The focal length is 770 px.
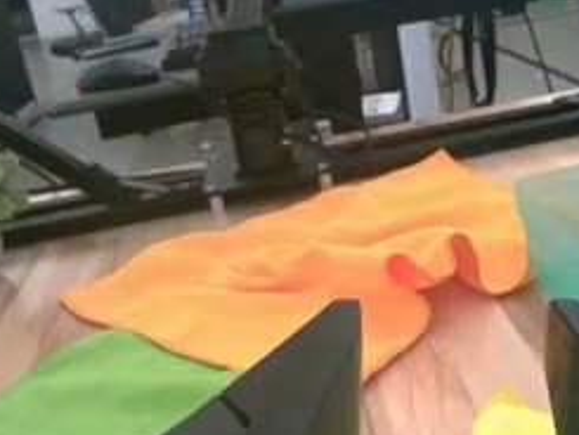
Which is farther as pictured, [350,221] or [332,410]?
[350,221]

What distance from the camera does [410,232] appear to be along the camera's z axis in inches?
23.26

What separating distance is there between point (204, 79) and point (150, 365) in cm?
33.0

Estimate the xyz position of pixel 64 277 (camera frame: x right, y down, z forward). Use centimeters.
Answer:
(-18.6, 5.0, 67.0)

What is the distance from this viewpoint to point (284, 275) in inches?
21.22

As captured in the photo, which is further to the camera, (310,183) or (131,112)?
(131,112)

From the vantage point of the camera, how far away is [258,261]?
0.566 meters

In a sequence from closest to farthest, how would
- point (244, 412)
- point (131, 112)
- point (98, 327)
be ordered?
1. point (244, 412)
2. point (98, 327)
3. point (131, 112)

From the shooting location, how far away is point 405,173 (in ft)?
2.387

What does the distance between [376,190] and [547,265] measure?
0.261 m

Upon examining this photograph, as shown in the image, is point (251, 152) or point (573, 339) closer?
point (573, 339)

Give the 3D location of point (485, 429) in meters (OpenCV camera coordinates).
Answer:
(0.092, 0.099, 0.353)

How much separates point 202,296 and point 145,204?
0.266 m

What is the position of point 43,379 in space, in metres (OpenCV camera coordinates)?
(-0.146, 0.097, 0.481)

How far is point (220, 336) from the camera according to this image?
1.596ft

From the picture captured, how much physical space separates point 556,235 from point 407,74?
3.458 ft

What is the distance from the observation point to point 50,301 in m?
0.624

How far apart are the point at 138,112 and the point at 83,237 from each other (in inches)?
9.22

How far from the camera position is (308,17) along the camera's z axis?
113.4 centimetres

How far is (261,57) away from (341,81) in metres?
0.505

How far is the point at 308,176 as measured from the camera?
2.465 ft

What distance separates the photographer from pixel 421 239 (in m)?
0.537

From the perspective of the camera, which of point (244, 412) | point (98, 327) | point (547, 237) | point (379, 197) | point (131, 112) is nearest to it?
point (244, 412)
